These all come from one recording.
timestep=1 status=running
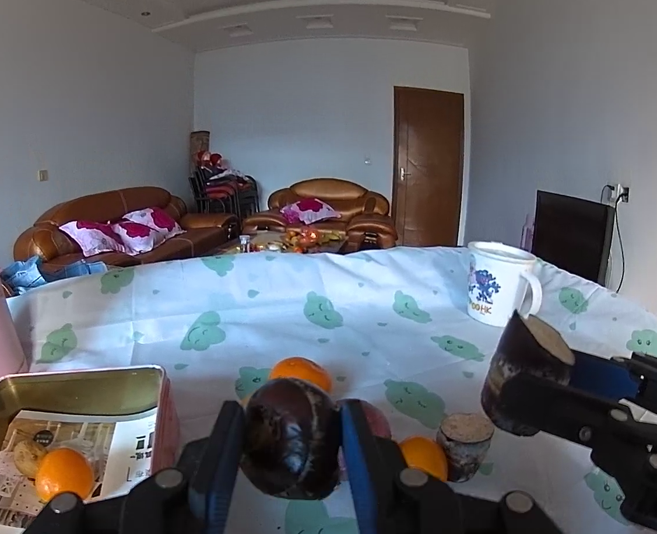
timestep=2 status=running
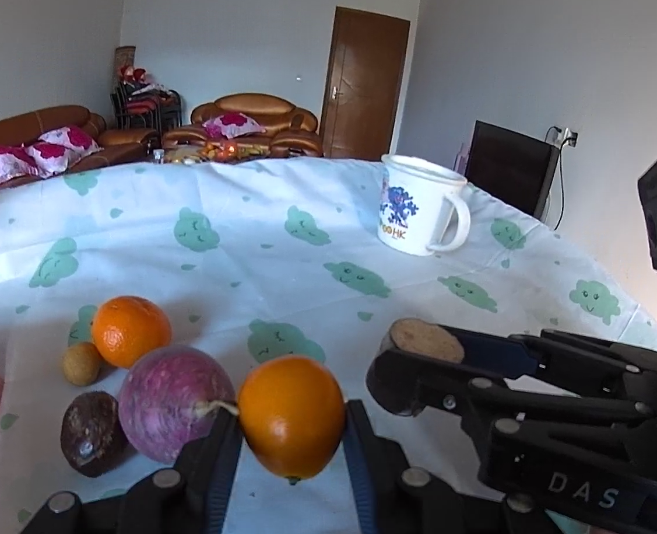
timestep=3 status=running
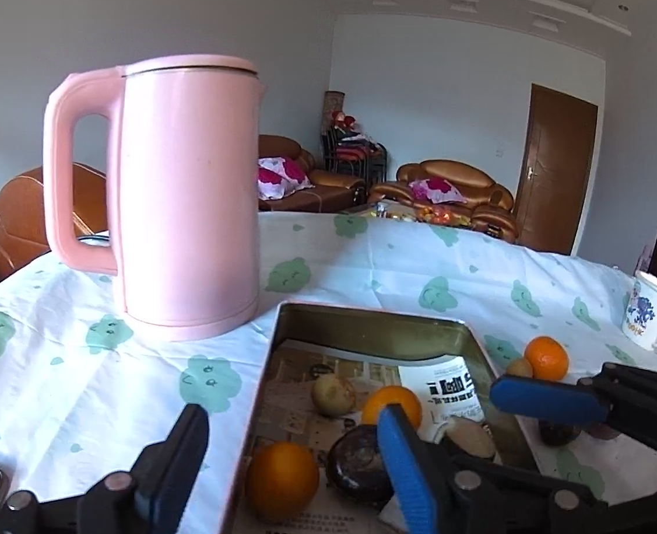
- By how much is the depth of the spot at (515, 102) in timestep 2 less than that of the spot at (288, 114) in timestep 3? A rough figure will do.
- 189 cm
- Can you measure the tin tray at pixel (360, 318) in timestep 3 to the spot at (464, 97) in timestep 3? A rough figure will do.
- approx. 443 cm
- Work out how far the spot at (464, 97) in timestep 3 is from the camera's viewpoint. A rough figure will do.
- approx. 378 cm
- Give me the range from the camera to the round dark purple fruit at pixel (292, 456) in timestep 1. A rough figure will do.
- approx. 10 cm
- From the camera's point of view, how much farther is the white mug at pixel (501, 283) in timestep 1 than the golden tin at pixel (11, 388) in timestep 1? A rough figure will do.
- approx. 23 cm
